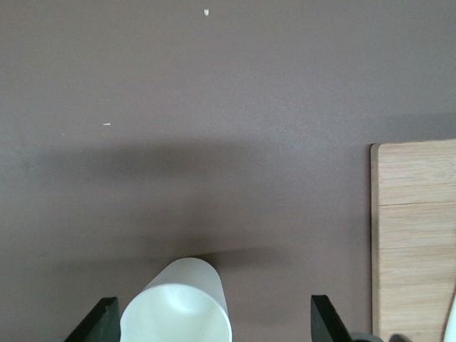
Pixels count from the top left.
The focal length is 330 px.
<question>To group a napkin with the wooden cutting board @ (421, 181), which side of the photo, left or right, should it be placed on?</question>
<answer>right</answer>
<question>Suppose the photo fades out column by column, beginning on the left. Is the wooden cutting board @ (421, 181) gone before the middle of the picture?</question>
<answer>no</answer>
